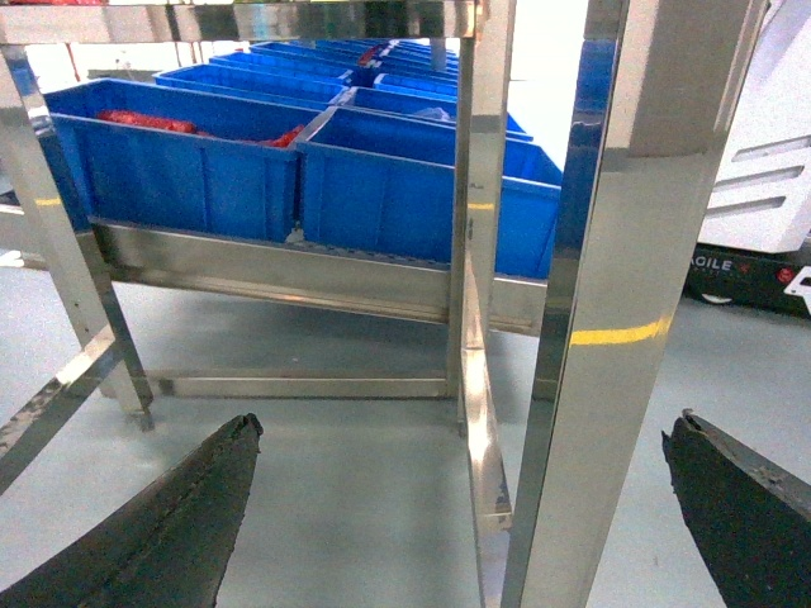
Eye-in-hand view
Right now, the polished steel post @ 592,405 is 119 mm from the gripper tips.
